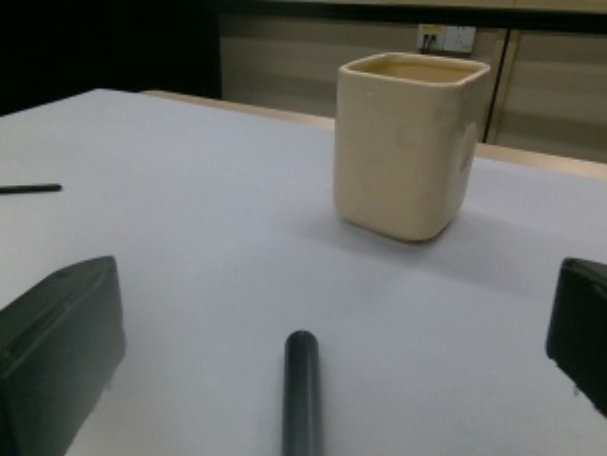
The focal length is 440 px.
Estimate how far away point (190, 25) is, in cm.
128.0
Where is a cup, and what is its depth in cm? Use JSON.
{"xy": [412, 95], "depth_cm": 24.9}
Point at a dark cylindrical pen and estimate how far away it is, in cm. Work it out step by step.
Location: (301, 390)
Opposite edges: (283, 407), (319, 407)
Apparent size = 319 - 283 = 36 px
Actual size ≈ 1.5 cm
Depth = focal length · actual size / apparent size = 440 · 1.5 / 36 = 18.3 cm
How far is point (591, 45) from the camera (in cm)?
118.6
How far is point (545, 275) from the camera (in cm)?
27.0
